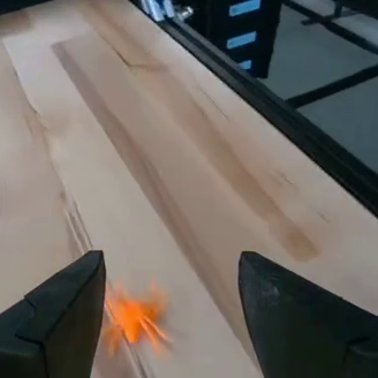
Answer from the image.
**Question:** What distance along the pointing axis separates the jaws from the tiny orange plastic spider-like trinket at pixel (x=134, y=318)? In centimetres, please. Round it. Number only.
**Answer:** 4

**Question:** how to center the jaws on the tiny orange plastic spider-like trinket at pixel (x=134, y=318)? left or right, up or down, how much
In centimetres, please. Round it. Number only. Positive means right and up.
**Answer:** (-1, -5)

